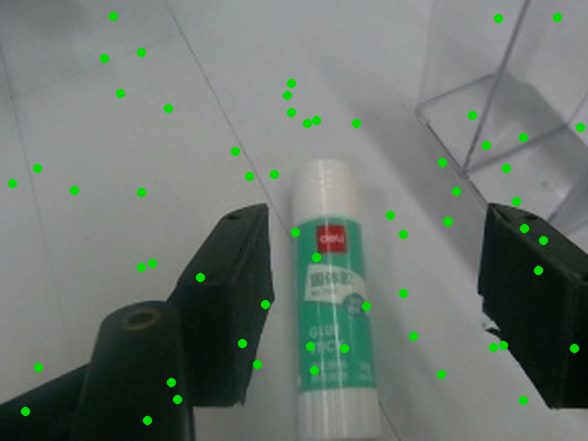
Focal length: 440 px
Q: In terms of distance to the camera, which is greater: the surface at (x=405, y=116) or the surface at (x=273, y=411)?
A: the surface at (x=405, y=116)
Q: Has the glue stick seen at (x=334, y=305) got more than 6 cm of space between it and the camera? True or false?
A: true
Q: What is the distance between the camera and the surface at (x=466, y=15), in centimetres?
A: roughly 13.5 cm
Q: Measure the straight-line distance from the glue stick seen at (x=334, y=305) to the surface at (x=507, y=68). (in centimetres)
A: roughly 8.9 cm
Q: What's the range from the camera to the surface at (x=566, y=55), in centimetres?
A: roughly 10.2 cm
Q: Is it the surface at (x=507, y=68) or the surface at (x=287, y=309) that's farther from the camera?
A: the surface at (x=287, y=309)
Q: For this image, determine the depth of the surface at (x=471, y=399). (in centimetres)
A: roughly 14.2 cm
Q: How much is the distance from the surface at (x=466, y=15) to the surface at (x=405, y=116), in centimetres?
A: roughly 6.6 cm
